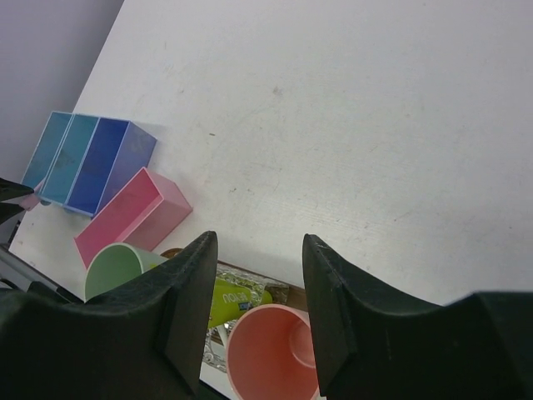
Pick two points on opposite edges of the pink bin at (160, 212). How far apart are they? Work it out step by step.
Real size ≈ 10.0 cm
Edge pixels: (108, 203), (153, 248)
Apparent size = √((153 − 108)² + (248 − 203)²) = 64 px
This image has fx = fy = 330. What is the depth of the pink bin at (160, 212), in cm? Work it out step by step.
Depth = focal length × real size / apparent size = 330 × 10.0 / 64 = 51.6 cm
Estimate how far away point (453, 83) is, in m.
0.42
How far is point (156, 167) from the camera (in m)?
0.58
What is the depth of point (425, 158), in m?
0.41
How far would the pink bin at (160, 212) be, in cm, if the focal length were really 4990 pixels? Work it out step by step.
Depth = focal length × real size / apparent size = 4990 × 10.0 / 64 = 779.7 cm
